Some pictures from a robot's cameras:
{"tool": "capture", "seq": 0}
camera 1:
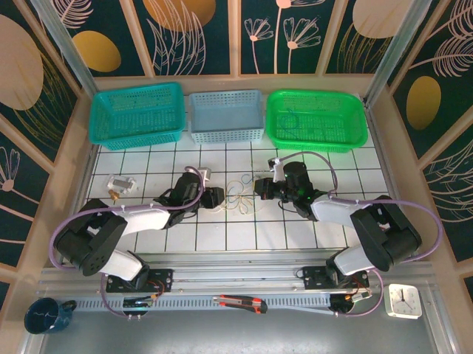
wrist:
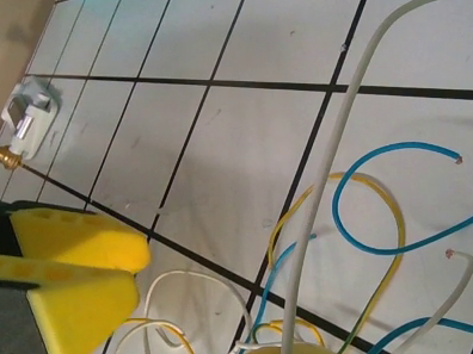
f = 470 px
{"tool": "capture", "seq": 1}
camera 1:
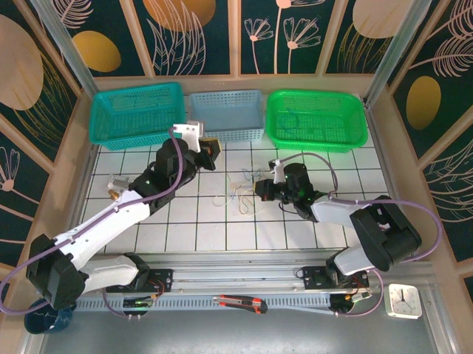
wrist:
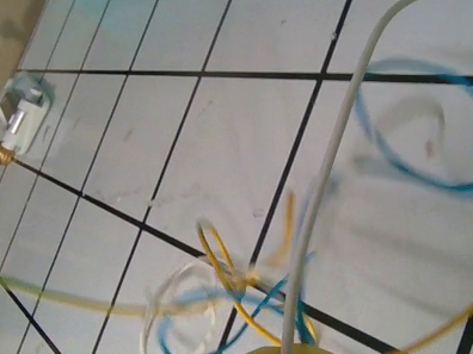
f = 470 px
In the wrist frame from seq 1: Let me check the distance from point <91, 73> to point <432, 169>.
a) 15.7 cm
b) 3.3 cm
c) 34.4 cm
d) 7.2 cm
c
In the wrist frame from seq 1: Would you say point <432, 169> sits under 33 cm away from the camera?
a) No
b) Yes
b
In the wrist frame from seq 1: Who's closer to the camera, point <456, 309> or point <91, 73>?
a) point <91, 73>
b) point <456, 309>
b
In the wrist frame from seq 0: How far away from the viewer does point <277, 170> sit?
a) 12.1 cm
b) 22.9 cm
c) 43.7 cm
b
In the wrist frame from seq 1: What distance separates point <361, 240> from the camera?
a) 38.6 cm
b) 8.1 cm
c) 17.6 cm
c
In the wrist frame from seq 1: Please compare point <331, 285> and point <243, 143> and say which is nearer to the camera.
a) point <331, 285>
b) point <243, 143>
a
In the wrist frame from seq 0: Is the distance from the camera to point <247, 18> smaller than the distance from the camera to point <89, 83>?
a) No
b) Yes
b
